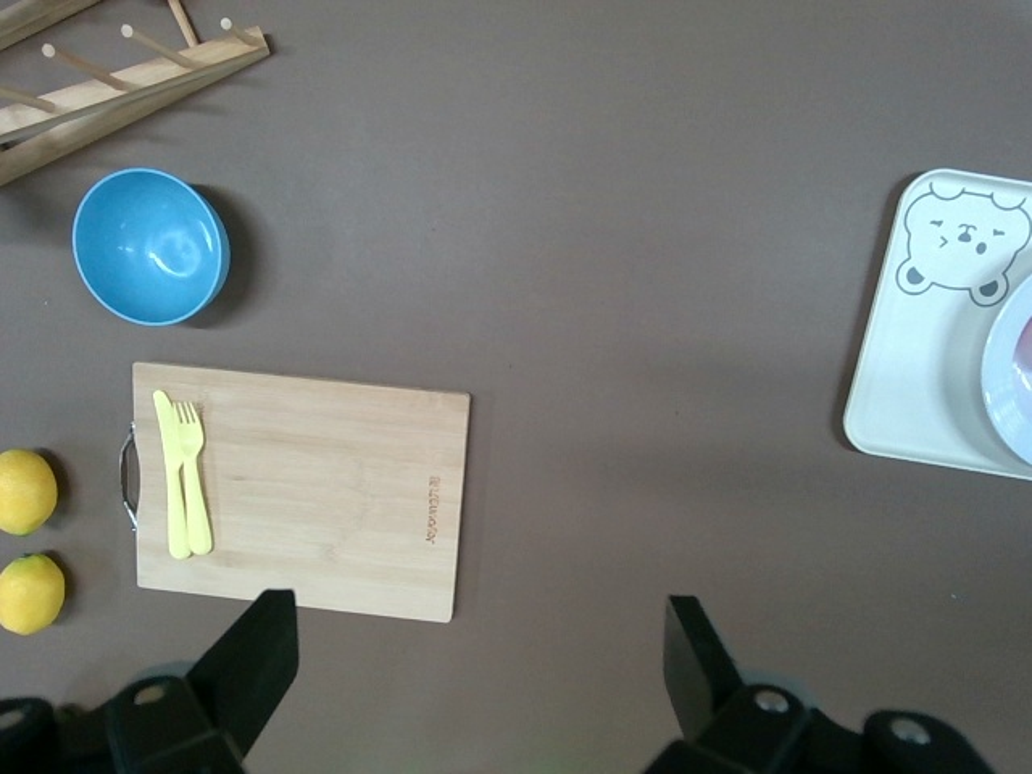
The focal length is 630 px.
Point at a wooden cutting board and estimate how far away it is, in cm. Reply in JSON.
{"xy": [323, 484], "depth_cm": 61.9}
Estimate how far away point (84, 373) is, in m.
0.620
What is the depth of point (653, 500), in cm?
62.3
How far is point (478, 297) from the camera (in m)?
0.595
